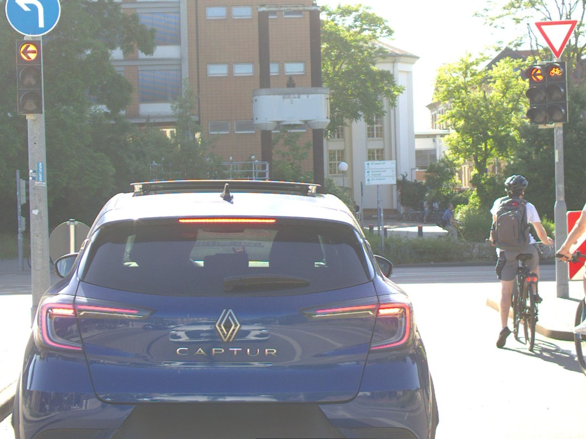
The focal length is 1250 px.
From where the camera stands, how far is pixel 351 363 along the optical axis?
194 inches

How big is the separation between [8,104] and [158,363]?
48.9m

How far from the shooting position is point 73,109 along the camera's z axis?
52.8 meters

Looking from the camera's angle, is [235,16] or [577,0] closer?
[577,0]

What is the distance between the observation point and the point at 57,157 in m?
61.1

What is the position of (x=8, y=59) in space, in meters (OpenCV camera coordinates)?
(-11.71, -6.54, 51.45)

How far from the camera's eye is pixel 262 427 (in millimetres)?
4937

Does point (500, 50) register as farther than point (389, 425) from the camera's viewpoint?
Yes

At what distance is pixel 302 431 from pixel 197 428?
41 cm

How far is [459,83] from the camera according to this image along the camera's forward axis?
7955 centimetres

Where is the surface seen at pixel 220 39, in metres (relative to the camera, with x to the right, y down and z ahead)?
(-4.57, -11.31, 79.35)

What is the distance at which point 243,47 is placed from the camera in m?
79.4

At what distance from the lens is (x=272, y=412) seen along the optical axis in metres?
4.86

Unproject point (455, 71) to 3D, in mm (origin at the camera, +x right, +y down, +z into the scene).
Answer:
(10241, -9270, 79052)

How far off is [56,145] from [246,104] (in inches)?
1115

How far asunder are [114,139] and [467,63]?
25439 millimetres

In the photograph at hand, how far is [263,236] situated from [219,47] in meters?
75.1

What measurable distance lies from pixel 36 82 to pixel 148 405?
6131 cm

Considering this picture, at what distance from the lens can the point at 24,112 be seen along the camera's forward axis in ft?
172

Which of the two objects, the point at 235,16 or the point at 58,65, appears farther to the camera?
the point at 235,16

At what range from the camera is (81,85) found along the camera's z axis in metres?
53.4

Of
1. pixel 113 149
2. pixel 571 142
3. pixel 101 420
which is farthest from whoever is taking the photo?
pixel 113 149

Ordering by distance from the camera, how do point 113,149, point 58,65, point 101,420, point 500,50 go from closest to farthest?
point 101,420 < point 58,65 < point 113,149 < point 500,50
